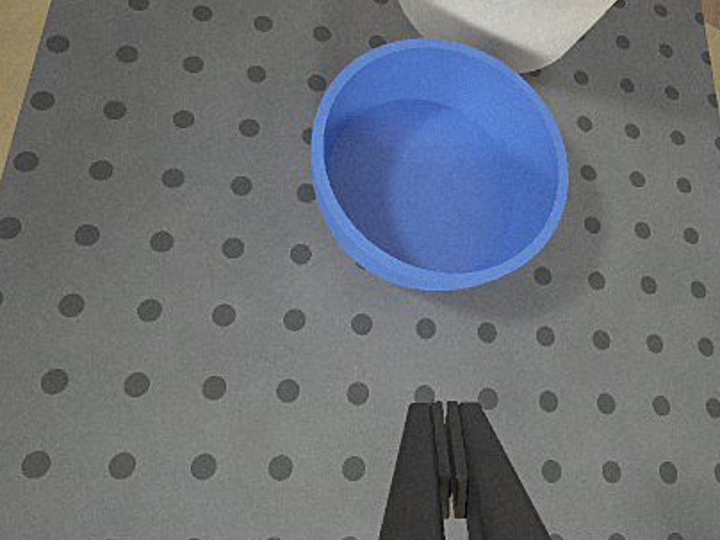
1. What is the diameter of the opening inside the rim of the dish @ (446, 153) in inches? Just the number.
4.2
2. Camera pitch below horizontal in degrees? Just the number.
75
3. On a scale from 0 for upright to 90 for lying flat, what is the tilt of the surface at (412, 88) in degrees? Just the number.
12
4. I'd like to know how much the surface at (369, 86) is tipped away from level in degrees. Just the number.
82
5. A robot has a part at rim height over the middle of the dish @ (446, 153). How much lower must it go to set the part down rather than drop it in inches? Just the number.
1.5
